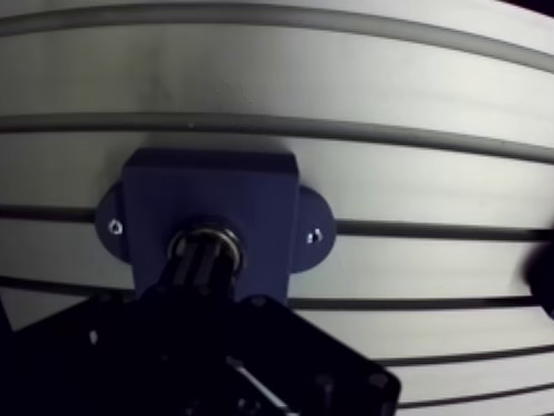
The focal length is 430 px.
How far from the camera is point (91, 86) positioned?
0.585ft

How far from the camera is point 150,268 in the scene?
19.1 centimetres

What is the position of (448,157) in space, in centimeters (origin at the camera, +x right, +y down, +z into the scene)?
(8.5, -2.5, 19.9)

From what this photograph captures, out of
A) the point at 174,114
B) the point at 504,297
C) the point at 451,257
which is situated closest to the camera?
the point at 174,114

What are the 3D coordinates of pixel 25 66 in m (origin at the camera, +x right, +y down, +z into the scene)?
(-0.122, -0.069, 0.171)

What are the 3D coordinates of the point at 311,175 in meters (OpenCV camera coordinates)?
(0.016, -0.016, 0.202)

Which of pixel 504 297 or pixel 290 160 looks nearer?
pixel 290 160

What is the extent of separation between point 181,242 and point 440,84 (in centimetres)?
13.8

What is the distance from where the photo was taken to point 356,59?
17.7 cm

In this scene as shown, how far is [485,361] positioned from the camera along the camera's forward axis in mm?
267

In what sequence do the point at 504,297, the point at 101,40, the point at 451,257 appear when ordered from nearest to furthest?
the point at 101,40 → the point at 451,257 → the point at 504,297

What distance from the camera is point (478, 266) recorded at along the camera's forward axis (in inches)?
8.99

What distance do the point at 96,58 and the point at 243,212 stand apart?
0.324 feet

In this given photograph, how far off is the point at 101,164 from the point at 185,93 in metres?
0.056

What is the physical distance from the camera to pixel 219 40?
17.3 centimetres

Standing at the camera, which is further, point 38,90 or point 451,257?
point 451,257

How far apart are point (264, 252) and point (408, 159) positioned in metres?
0.083

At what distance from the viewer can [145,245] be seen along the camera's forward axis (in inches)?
7.32

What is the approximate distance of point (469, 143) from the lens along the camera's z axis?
20.2cm

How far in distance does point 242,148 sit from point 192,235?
0.154ft

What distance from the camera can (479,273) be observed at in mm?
230

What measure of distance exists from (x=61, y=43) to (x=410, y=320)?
24.5 cm

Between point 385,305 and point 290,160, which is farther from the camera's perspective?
point 385,305
